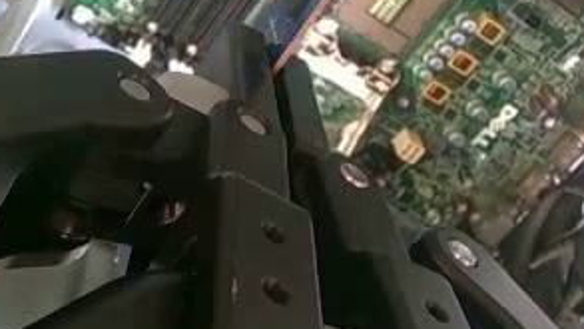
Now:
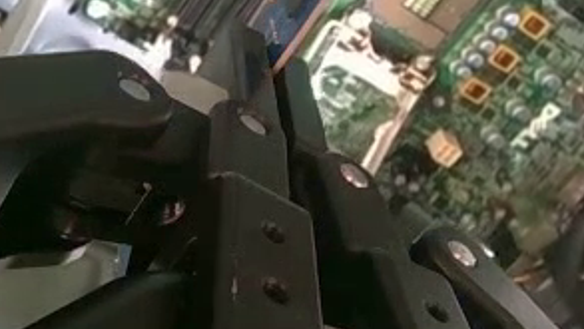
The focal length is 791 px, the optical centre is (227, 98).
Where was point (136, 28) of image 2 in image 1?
[118, 33]
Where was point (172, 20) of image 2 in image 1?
[152, 26]
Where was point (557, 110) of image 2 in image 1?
[514, 111]
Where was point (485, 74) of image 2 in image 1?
[445, 77]
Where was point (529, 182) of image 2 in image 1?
[489, 178]
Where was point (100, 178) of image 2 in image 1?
on the gripper
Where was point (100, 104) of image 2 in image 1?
on the gripper
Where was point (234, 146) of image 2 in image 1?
on the gripper
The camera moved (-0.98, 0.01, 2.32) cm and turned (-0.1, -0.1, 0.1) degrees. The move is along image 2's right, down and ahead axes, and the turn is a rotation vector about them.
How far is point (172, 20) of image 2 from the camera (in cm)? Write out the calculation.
In image 1: (152, 26)
Lens distortion: small
Without the rotation = (152, 26) rotated by (0.1, 0.1, -0.1) degrees = (153, 25)
Disparity in x = 153 − 172 = -19 px
Pixels from centre = 153 − 227 = -74 px
Depth = (focal length × move right − pixels from centre × move ahead) / disparity = (791 × (-0.98) − (-74) × 2.32) / (-19) = (-775.18 − (-171.68)) / (-19) = -603.5 / (-19) = 31.8 cm
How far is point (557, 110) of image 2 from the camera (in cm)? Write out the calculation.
In image 1: (514, 111)
Lens distortion: small
Without the rotation = (514, 111) rotated by (0.1, 0.1, -0.1) degrees = (516, 109)
Disparity in x = 516 − 557 = -41 px
Pixels from centre = 516 − 227 = 289 px
Depth = (focal length × move right − pixels from centre × move ahead) / disparity = (791 × (-0.98) − 289 × 2.32) / (-41) = (-775.18 − 670.48) / (-41) = -1445.66 / (-41) = 35.3 cm
